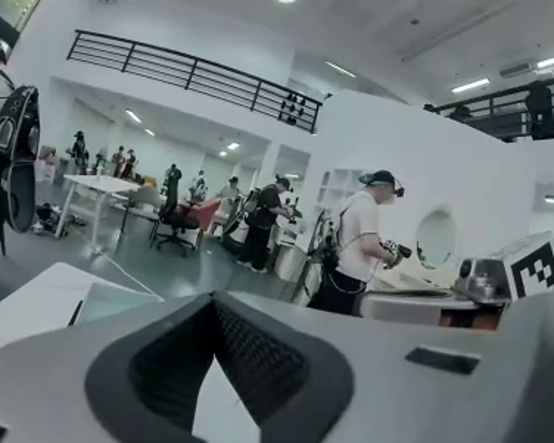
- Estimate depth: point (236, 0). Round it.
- 3.2 m.
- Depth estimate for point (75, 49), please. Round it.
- 2.6 m.
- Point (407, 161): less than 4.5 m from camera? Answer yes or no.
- Yes.
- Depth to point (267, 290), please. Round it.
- 2.9 m.
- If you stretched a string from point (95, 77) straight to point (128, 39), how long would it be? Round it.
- 1.2 m.
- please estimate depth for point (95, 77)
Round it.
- 3.0 m.
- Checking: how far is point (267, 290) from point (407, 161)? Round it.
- 2.3 m.
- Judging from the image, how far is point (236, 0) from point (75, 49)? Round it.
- 3.9 m.
